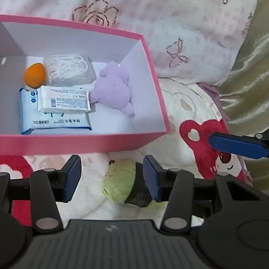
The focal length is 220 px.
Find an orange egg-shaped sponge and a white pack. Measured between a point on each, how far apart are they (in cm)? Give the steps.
Orange egg-shaped sponge: pixel (35, 75), depth: about 36.7 cm
White pack: pixel (63, 102), depth: about 35.6 cm
Offset across the image: about 7.3 cm
Depth offset = 36.7 - 35.6 = 1.1 cm
Distance = sqrt(offset across the image^2 + depth offset^2) = sqrt(7.3^2 + 1.1^2) = 7.4 cm
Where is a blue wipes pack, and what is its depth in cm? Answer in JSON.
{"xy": [55, 122], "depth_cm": 35.8}
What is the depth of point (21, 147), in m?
0.285
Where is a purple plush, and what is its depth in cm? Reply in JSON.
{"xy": [113, 92], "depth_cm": 42.0}
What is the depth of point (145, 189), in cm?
32.3
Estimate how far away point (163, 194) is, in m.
0.099
